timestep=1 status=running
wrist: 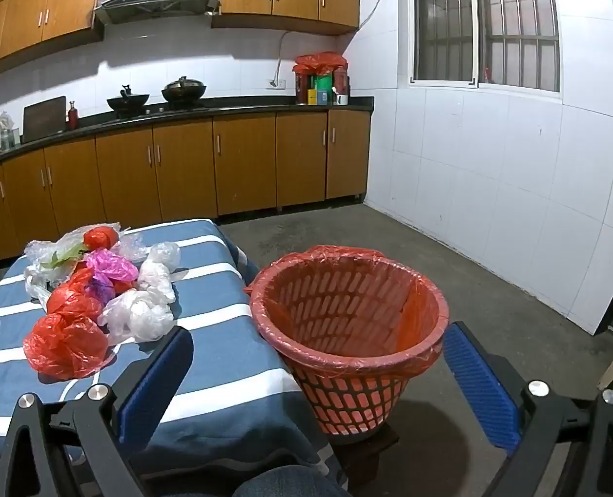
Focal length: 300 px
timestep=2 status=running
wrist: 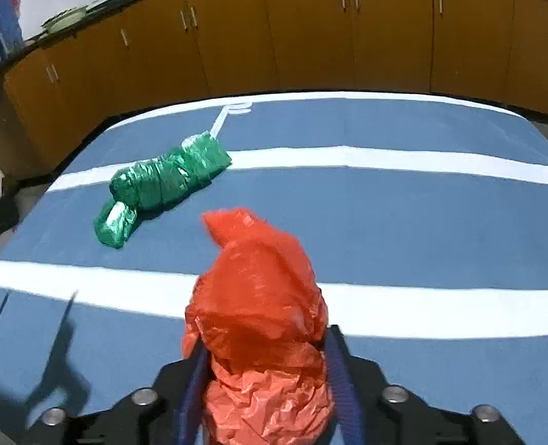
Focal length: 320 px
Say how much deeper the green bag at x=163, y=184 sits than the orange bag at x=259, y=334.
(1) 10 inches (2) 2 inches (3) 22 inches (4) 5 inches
4
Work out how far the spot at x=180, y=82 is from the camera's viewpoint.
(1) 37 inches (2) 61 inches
2
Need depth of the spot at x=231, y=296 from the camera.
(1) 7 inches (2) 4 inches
2
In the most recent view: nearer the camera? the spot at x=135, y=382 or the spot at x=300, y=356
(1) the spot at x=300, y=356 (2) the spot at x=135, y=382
1
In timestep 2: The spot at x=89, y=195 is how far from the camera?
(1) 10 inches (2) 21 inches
1
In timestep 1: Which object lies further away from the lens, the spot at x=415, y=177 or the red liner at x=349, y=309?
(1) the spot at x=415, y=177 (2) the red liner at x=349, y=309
1
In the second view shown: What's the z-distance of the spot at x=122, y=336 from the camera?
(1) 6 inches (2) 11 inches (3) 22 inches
1
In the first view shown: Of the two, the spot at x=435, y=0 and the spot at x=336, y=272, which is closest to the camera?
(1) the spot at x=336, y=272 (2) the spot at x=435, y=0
1
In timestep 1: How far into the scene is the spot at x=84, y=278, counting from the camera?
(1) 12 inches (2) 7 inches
1
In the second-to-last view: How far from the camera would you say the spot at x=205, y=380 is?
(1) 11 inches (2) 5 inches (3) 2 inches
1
